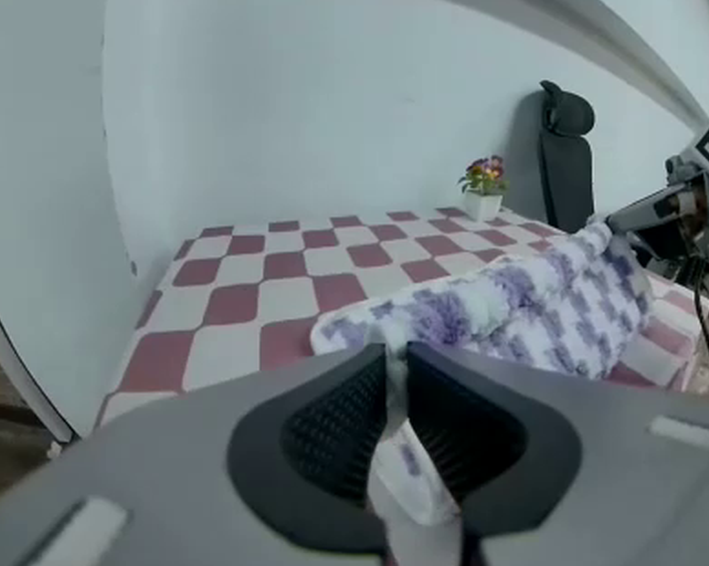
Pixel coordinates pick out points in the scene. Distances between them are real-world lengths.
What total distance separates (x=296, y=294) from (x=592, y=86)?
1327 mm

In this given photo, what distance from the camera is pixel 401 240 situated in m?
0.52

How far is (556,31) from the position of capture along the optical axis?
0.52m

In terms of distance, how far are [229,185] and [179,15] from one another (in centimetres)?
37.9

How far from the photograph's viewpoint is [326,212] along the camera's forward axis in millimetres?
656

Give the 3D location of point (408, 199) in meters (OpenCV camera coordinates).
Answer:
(0.144, -0.221, 0.703)

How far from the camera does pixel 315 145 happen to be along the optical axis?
563 mm

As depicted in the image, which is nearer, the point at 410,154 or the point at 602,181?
the point at 410,154

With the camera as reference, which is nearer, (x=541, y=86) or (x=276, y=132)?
(x=276, y=132)

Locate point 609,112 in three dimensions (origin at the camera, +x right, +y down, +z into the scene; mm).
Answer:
(1155, -706, 762)

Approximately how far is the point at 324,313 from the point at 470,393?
0.886 ft

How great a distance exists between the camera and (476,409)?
7.5 centimetres

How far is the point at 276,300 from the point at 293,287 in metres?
0.03

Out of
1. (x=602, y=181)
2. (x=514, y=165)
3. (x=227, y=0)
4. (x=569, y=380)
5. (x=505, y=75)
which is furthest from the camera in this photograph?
(x=602, y=181)

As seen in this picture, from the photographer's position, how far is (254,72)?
0.45 metres

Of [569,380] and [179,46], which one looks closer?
[569,380]

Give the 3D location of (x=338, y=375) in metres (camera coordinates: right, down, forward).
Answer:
(-0.005, 0.029, 0.089)

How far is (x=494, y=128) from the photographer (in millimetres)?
660

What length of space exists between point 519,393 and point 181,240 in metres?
0.70

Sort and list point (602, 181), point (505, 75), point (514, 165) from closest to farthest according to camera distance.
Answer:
1. point (505, 75)
2. point (514, 165)
3. point (602, 181)

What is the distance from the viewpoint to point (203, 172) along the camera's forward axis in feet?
1.75

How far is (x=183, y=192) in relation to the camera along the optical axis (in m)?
0.54

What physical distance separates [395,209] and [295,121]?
340mm
